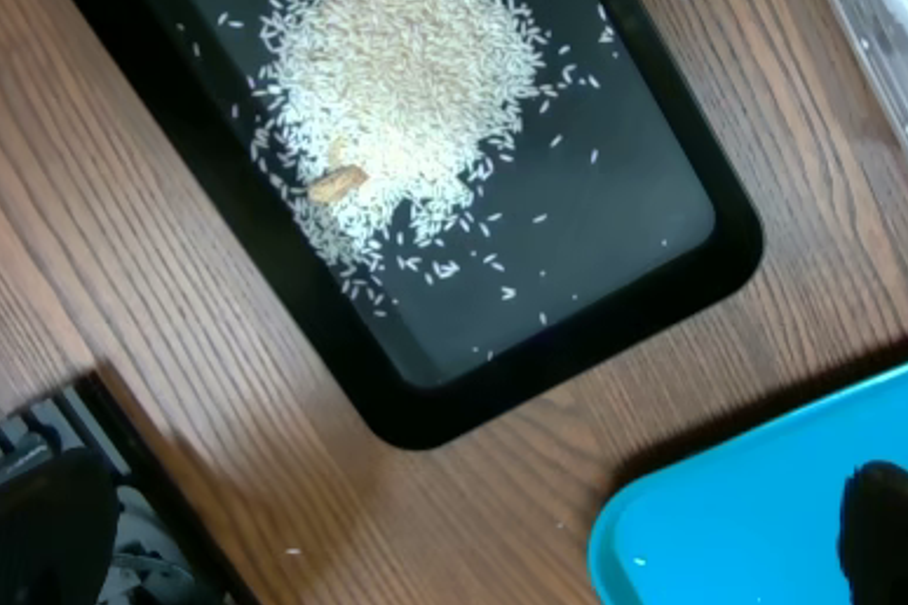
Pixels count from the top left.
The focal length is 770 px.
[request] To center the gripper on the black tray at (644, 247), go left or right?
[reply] Looks like right.
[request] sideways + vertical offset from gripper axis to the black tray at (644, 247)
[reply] You'd move 7.3 cm to the right and 9.0 cm down.
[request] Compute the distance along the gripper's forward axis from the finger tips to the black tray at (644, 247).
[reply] 23.6 cm ahead.
